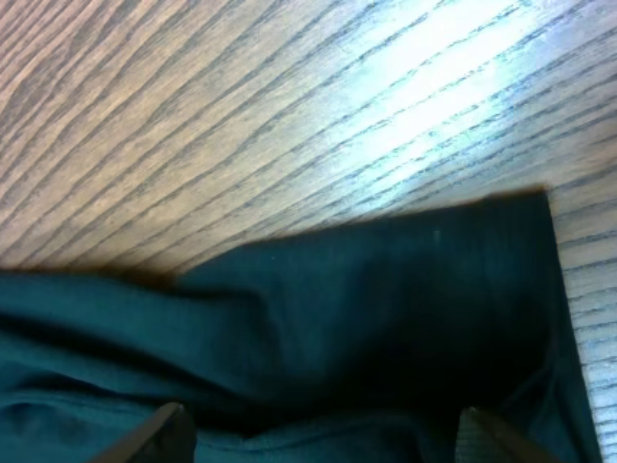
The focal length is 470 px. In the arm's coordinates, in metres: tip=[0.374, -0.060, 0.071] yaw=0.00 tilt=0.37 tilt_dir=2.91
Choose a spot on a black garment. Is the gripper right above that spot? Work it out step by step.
Black garment: pixel (326, 341)
Where the gripper would land: (402, 289)
Error right in the image ≈ -0.028 m
Error up in the image ≈ -0.027 m
Image right, in the arm's axes = (cos(yaw), sin(yaw)) = (cos(0.00), sin(0.00)) = (1.000, 0.000)
Image up, in the arm's axes = (-sin(yaw), cos(yaw)) = (0.000, 1.000)
Move = error right × image right + error up × image up = -0.028 × (1.000, 0.000) + (-0.027) × (0.000, 1.000) = (-0.028, -0.027) m
New position = tip + move = (0.374, -0.060) + (-0.028, -0.027) = (0.346, -0.087) m
Distance to move = √((-0.028)² + (-0.027)²) = 0.039 m
Lined up (within 0.02 m)? 0.039 ≥ 0.02, so no
